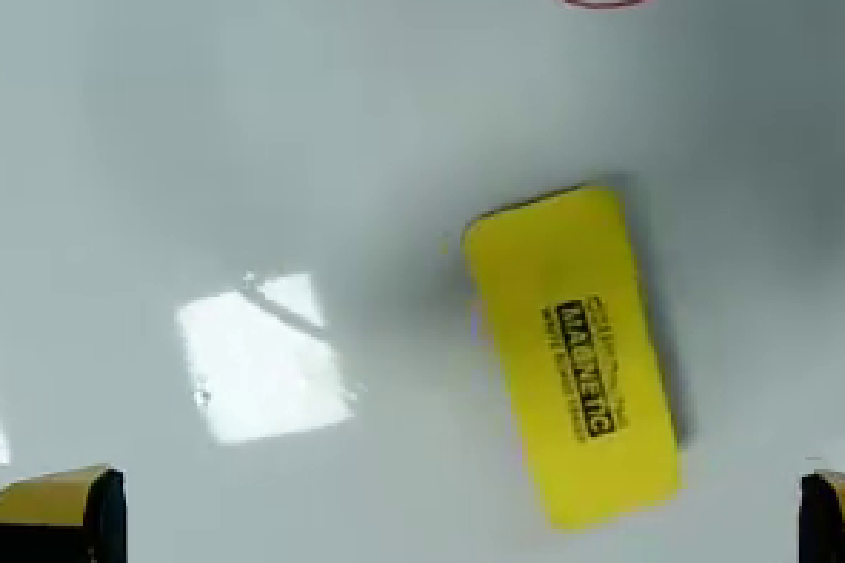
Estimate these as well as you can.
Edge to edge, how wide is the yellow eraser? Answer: 4.7 cm
